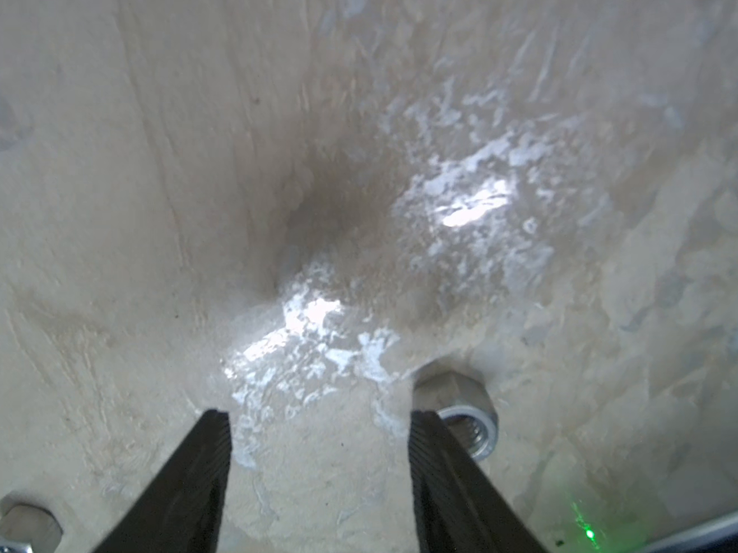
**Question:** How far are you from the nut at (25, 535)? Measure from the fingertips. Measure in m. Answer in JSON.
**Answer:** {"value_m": 0.149}

